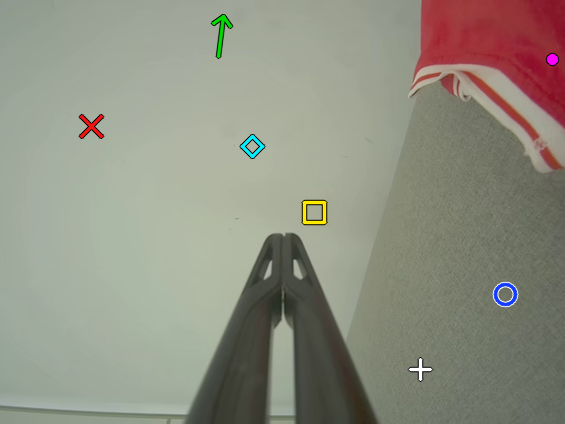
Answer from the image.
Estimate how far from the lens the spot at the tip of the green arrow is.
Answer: approximately 408 millimetres
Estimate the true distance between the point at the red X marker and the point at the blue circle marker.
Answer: approximately 592 millimetres
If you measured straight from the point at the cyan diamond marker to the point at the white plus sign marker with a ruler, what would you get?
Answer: approximately 403 millimetres
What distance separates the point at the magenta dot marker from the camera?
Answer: approximately 97 millimetres
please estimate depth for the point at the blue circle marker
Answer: approximately 164 millimetres
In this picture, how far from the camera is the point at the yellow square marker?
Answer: approximately 583 millimetres
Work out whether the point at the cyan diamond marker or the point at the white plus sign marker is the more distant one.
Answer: the point at the cyan diamond marker
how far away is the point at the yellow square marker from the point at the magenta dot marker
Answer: approximately 490 millimetres
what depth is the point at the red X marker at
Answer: approximately 493 millimetres
